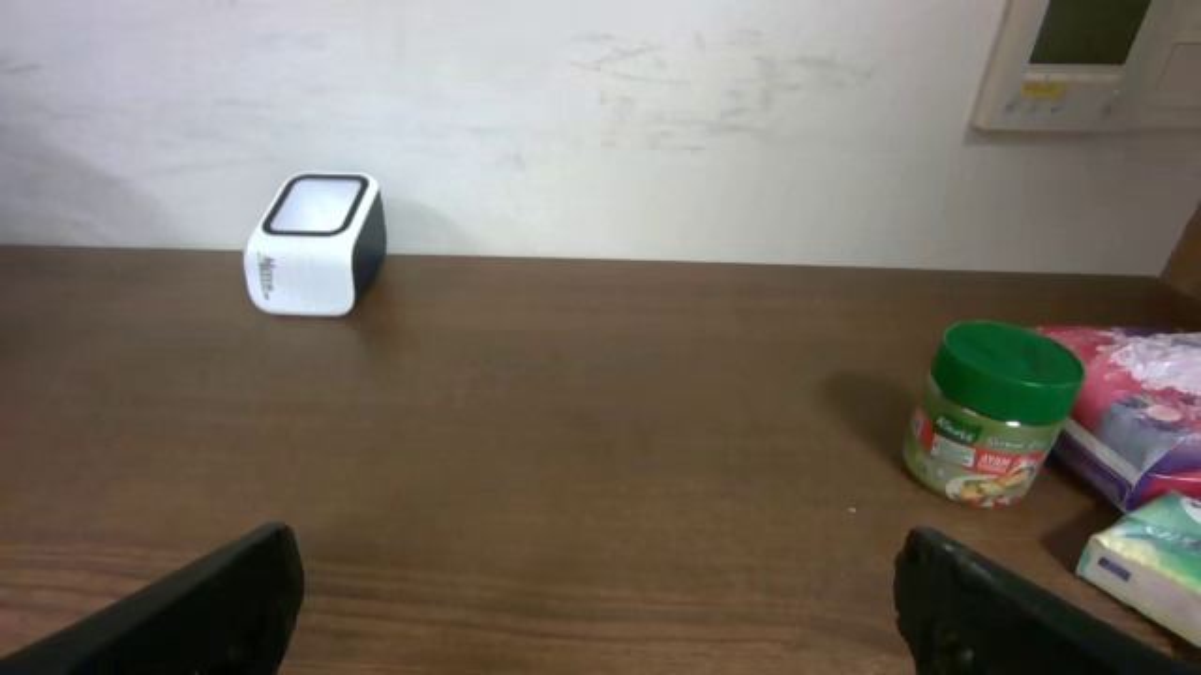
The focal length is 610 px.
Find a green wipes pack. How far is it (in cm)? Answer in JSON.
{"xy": [1140, 561], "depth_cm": 26.9}
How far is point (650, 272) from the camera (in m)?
0.60
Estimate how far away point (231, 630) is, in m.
0.08
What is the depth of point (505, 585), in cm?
28.5
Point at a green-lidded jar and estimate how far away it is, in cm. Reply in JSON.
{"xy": [1006, 375], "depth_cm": 29.5}
